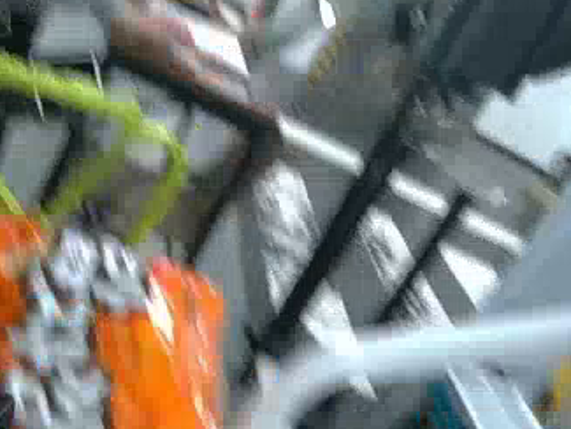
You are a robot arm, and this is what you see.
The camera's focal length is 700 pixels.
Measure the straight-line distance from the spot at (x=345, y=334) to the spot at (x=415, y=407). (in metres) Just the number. 0.42
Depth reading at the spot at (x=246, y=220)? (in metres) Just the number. 3.35
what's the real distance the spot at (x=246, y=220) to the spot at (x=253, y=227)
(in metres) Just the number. 0.07
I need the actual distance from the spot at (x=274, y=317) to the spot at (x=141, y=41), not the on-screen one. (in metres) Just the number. 1.23
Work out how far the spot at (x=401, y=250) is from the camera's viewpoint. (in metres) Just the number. 3.94
